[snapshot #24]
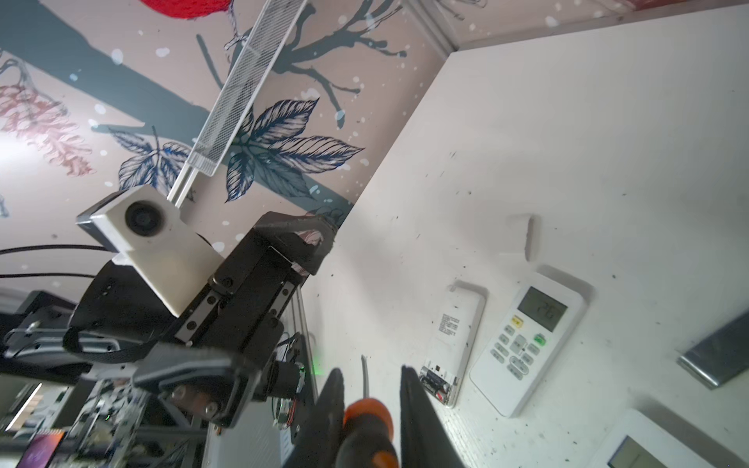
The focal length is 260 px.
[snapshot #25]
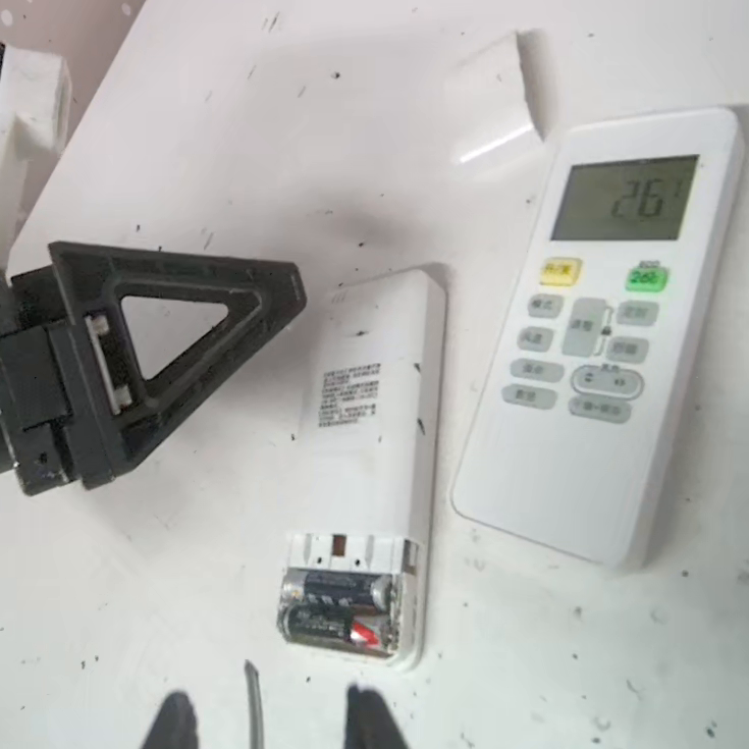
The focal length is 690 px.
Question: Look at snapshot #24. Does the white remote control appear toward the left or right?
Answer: right

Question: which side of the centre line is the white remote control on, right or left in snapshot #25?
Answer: right

